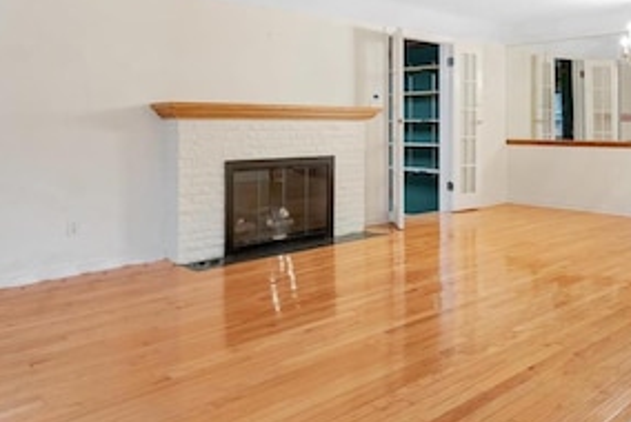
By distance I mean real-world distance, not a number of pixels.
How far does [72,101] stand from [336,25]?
110 inches

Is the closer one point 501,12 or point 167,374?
point 167,374

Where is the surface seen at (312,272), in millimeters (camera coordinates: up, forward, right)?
(-440, 4584, -8)

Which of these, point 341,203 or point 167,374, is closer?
point 167,374

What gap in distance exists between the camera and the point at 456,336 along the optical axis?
3182 millimetres

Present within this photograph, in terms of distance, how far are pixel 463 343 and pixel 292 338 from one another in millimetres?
902

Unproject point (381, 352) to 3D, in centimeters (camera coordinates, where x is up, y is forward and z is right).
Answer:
(-68, 301, 34)

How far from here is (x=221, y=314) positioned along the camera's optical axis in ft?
12.1

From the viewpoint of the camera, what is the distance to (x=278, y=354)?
3.04m

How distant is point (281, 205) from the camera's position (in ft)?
18.3

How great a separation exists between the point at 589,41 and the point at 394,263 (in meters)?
4.30

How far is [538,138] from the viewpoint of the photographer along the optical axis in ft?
25.2

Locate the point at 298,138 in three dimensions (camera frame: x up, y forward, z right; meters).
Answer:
(0.72, 5.50, -0.14)

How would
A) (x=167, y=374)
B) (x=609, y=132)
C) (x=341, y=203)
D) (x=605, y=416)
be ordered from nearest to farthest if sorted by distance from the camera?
(x=605, y=416)
(x=167, y=374)
(x=341, y=203)
(x=609, y=132)

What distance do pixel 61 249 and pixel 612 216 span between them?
19.4 feet

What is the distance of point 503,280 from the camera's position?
4210 millimetres

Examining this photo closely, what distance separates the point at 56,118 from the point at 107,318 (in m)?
1.64

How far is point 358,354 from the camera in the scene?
2995 millimetres

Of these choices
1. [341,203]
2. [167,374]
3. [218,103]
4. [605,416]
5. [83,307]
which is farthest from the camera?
[341,203]

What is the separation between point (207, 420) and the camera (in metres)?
2.42

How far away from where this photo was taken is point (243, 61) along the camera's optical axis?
526 centimetres

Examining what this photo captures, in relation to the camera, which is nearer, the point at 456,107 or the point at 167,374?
the point at 167,374

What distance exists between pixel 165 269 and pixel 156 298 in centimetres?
74
